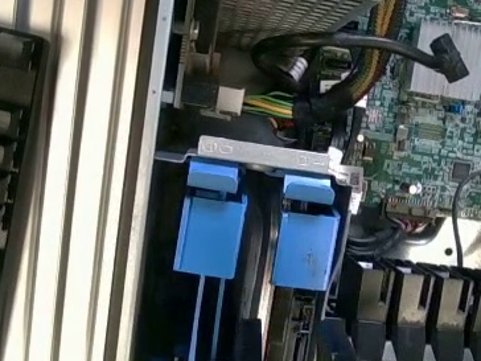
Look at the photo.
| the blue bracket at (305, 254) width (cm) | 2.0 |
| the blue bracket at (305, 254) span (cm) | 3.9 |
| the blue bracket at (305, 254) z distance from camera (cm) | 18.0 |
